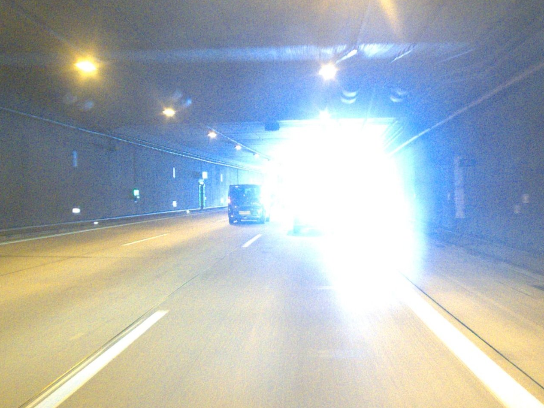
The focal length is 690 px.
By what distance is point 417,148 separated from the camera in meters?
34.8

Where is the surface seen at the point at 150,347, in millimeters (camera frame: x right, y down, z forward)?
(-1210, 1366, 7016)

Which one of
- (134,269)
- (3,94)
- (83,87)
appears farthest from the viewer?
(83,87)

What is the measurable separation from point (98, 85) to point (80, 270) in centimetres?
1500

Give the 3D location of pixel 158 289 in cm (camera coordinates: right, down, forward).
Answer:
(-180, 131, 1122)

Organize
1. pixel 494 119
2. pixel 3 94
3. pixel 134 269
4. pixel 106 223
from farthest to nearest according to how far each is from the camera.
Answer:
pixel 106 223
pixel 3 94
pixel 494 119
pixel 134 269

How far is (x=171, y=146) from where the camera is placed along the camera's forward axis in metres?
49.0

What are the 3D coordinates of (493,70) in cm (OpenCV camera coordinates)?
(554, -319, 1699)

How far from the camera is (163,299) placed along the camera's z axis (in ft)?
33.0

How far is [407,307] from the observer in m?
9.46

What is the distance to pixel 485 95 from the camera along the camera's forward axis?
1894 cm

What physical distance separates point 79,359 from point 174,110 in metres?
23.3

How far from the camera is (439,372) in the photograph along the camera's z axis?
596cm

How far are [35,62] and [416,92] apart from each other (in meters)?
16.5

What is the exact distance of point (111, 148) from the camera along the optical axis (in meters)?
37.4

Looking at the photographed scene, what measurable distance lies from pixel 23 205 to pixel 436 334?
21882mm

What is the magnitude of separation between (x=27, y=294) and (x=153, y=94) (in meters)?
20.4

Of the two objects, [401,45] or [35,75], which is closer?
[401,45]

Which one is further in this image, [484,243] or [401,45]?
[484,243]

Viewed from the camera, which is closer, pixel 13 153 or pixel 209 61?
pixel 209 61

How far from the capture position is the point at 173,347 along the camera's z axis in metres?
7.04

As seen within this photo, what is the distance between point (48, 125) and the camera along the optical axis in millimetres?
29035

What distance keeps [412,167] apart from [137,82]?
16.7 meters
